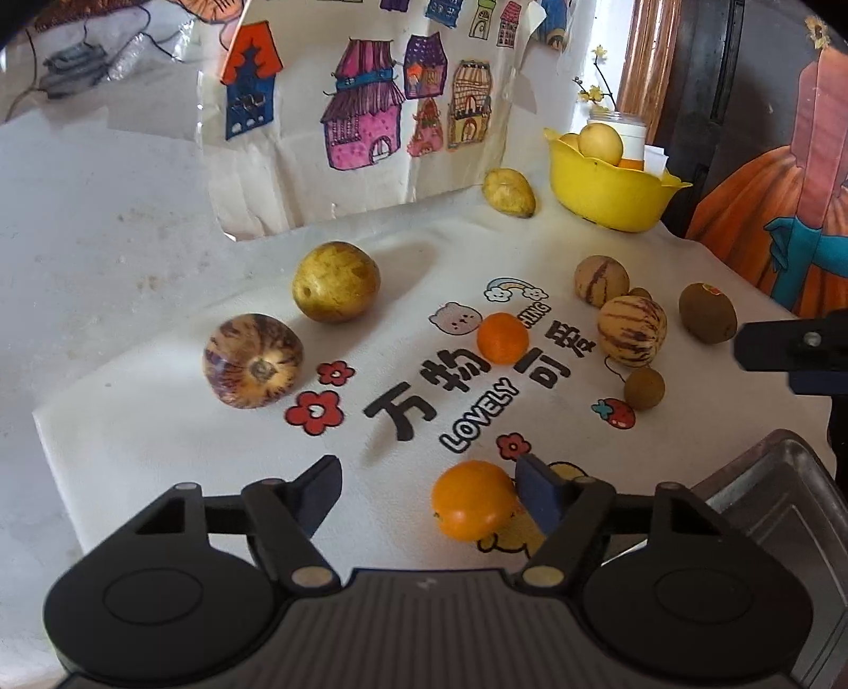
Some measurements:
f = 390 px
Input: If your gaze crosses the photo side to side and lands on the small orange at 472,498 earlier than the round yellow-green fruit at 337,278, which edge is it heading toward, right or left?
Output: Left.
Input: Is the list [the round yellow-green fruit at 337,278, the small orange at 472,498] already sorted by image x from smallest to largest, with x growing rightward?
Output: Yes.
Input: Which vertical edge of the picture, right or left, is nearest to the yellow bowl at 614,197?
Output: Right.
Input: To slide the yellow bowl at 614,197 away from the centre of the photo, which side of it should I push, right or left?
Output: Left.
